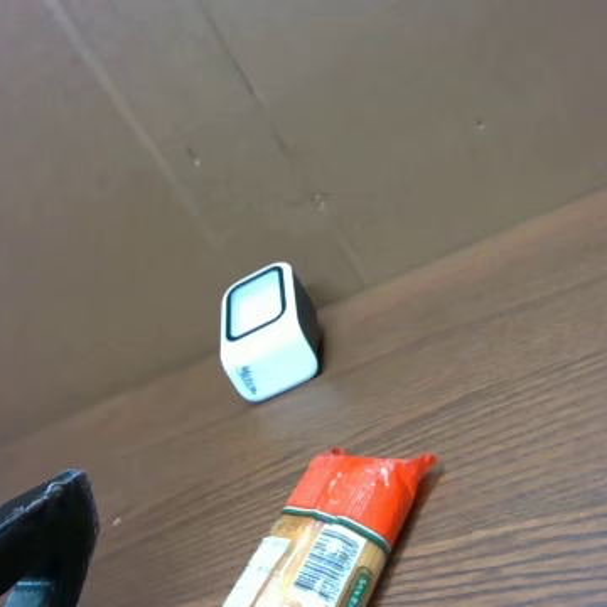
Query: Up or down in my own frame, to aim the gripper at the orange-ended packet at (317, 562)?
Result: down
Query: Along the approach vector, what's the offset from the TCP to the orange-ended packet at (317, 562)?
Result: 137 millimetres
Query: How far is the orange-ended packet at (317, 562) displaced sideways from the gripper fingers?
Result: 23 millimetres left
